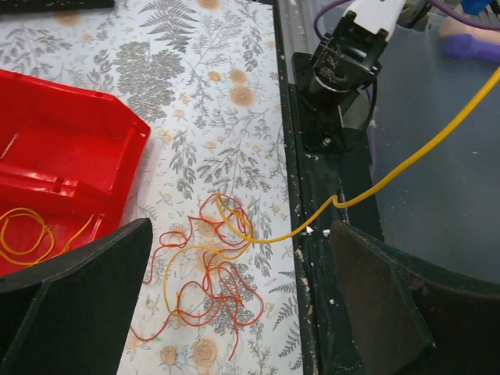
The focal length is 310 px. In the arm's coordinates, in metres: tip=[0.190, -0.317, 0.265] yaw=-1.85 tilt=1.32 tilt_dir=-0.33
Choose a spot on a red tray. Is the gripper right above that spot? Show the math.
Red tray: at (72, 142)
Going straight down, the gripper lands at: (202, 289)
Offset right in the image ≈ -0.183 m
Offset up in the image ≈ 0.178 m
Image right, in the arm's axes = (cos(yaw), sin(yaw)) = (cos(-1.85), sin(-1.85)) = (-0.276, -0.961)
Image up, in the arm's axes = (-sin(yaw), cos(yaw)) = (0.961, -0.276)
Move = offset right × image right + offset up × image up = -0.183 × (-0.276, -0.961) + 0.178 × (0.961, -0.276) = (0.222, 0.127) m
Target = tip + move = (0.190, -0.317) + (0.222, 0.127) = (0.412, -0.190) m
Length of the move = √(0.222² + 0.127²) = 0.256 m
Lined up (within 0.02 m)? 0.256 ≥ 0.02, so no
